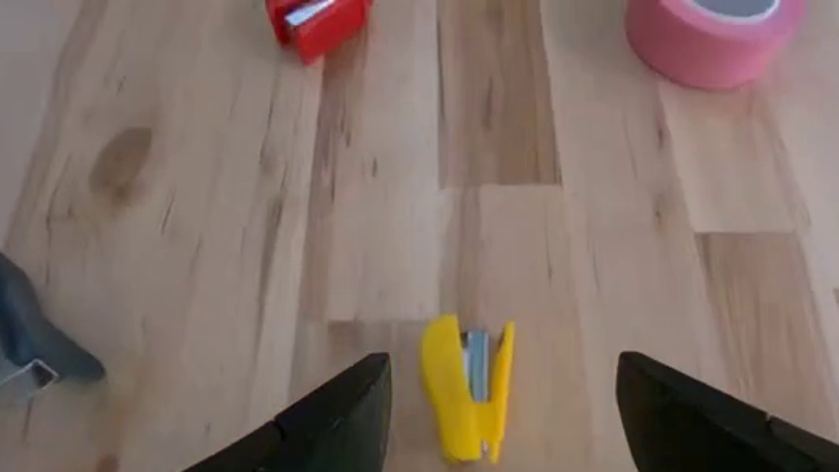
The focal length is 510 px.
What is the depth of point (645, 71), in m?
0.206
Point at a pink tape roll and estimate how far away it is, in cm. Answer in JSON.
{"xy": [713, 32], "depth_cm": 19.1}
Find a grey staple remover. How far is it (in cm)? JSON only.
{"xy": [7, 341], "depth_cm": 12.9}
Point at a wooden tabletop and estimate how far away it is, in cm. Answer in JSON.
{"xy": [582, 316], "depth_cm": 16.3}
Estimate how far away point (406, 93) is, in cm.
19.5
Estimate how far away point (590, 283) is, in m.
0.168
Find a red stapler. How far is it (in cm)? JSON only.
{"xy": [316, 24], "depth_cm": 18.8}
